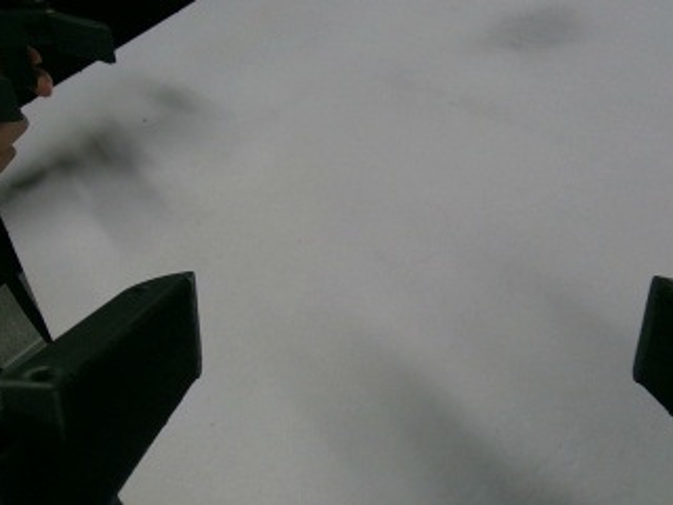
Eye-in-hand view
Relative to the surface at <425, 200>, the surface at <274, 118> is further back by 97mm.
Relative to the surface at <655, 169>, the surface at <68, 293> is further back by 92mm.
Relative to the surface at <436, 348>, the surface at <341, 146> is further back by 102mm.
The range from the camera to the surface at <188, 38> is 478mm.
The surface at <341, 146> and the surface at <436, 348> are 151mm apart.
